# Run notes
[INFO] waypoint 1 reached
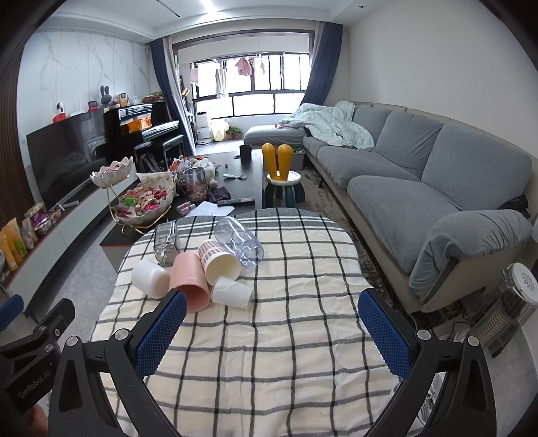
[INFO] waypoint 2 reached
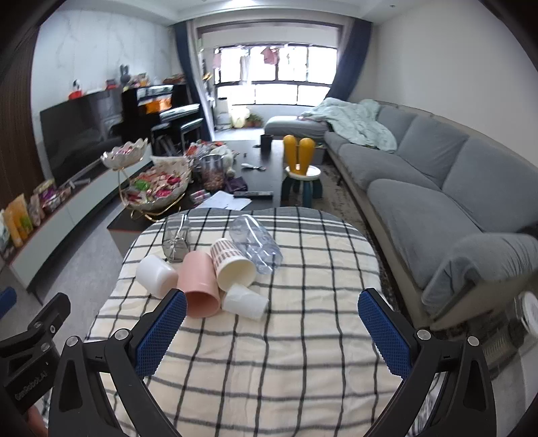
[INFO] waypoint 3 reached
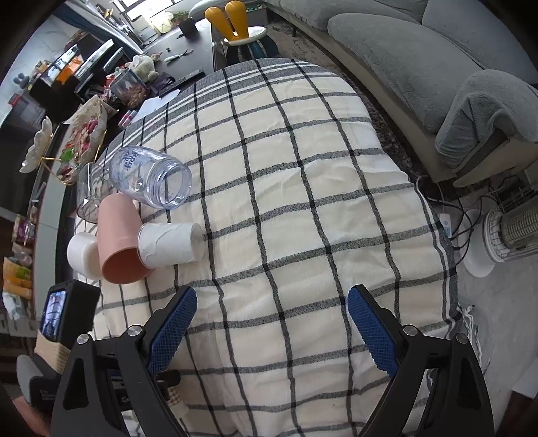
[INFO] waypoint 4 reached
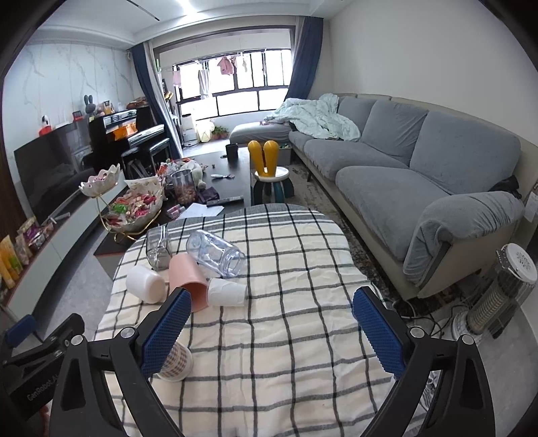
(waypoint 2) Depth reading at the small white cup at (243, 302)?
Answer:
29.9 cm.
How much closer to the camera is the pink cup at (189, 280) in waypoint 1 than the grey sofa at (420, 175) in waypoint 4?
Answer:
71.3 cm.
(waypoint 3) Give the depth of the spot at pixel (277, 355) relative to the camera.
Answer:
17.5 cm.
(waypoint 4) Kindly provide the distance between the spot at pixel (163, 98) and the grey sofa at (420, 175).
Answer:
365.7 cm.
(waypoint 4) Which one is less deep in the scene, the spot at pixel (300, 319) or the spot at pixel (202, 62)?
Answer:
The spot at pixel (300, 319).
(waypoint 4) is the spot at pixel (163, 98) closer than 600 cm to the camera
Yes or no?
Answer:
Yes.
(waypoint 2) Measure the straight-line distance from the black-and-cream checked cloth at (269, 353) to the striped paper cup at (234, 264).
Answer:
15.3 cm.
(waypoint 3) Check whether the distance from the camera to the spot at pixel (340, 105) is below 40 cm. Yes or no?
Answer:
Yes.
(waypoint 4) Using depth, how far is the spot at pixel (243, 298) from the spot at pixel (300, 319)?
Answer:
10.1 cm.
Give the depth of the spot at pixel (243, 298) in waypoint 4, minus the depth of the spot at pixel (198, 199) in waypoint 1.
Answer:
-53.2 cm.
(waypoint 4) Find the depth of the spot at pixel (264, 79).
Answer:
365.3 cm.
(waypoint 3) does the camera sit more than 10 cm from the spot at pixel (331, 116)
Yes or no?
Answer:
Yes.
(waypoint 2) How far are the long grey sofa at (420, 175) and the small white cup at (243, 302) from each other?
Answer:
148.5 cm.
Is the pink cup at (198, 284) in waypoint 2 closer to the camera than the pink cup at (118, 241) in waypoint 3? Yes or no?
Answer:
No.
